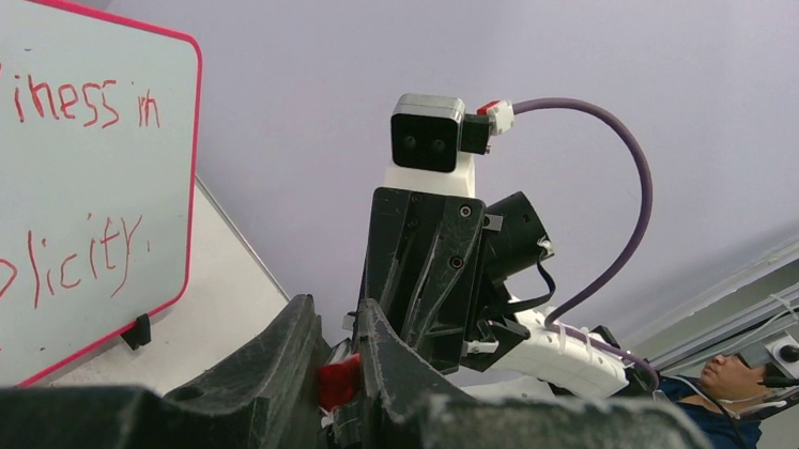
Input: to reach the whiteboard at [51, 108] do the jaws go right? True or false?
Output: False
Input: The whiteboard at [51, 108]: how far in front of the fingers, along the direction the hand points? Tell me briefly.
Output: The gripper's remaining advance to be level with the whiteboard at [51, 108] is 7.6 inches.
